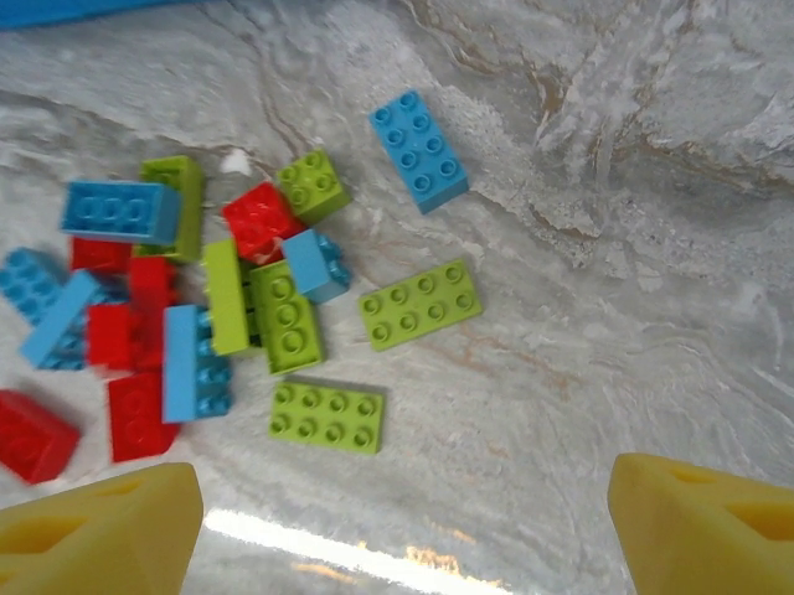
Prompt: Please work out how wide the light blue brick at (196, 374) is. Answer in cm. Tell me briefly.
Response: 3.5 centimetres, roughly.

Prompt: Please work out how wide the lime brick at (437, 298) is. Answer in cm. Tell me briefly.
Response: 3.1 centimetres, roughly.

Prompt: Report the longest visible dimension of the light blue brick at (196, 374). Answer in cm. Answer in a sentence.
Response: It measures roughly 6.2 centimetres.

Prompt: Distance of the lime brick at (437, 298) from the lens? Answer in cm. Tell me briefly.
Response: Somewhere near 26.3 centimetres.

Prompt: Guess how far the light blue brick at (196, 374) is from the lens. Answer in cm. Tell me briefly.
Response: About 26.3 centimetres from the camera.

Prompt: From end to end, how long is the lime brick at (437, 298)? Answer in cm. Tell me briefly.
Response: 6.3 centimetres end to end.

